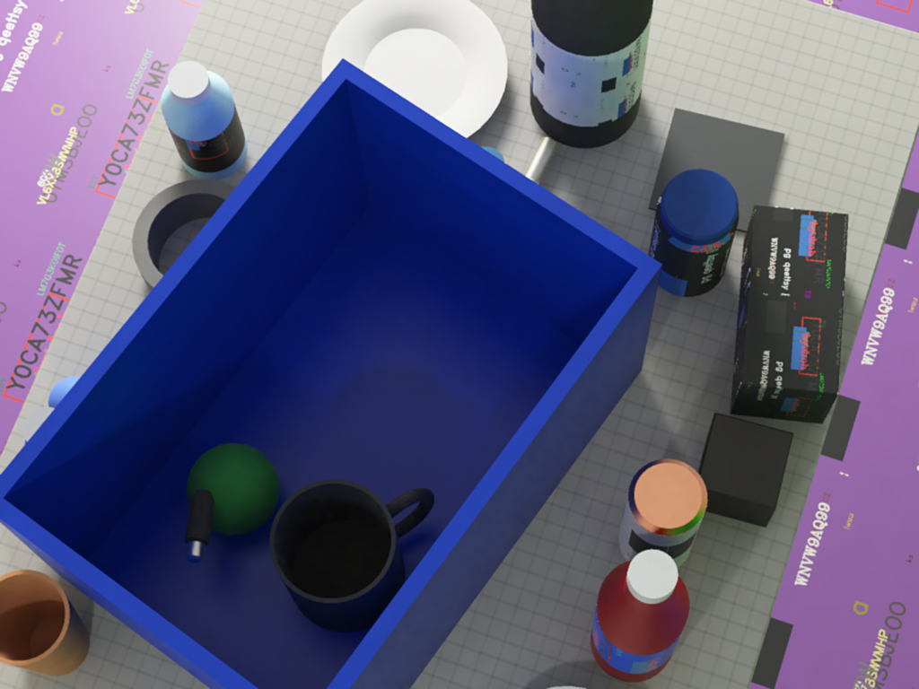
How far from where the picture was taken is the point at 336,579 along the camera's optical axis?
137.3cm

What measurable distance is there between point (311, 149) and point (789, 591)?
0.932 meters

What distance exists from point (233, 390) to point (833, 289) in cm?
45.3

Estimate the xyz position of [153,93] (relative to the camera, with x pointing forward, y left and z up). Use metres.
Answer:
(2.218, 0.360, 0.296)

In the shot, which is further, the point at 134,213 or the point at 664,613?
the point at 134,213

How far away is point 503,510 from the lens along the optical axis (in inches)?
49.04

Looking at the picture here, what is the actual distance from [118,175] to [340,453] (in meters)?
0.880

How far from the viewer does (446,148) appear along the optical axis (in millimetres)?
1257

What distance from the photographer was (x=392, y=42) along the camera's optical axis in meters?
1.518

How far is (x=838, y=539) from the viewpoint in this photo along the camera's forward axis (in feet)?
6.623

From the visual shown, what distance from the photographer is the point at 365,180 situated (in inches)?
56.21

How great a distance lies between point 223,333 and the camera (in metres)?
1.352

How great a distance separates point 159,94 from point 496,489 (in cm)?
117.5

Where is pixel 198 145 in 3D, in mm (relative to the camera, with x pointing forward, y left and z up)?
(1426, 198, 151)

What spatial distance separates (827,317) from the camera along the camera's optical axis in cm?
135.5

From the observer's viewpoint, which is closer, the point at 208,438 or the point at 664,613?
the point at 664,613

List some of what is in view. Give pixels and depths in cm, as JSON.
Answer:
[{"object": "plate", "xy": [426, 56], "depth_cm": 151.3}, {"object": "bottle", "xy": [204, 122], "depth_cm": 140.2}]

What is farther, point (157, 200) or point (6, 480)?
point (157, 200)
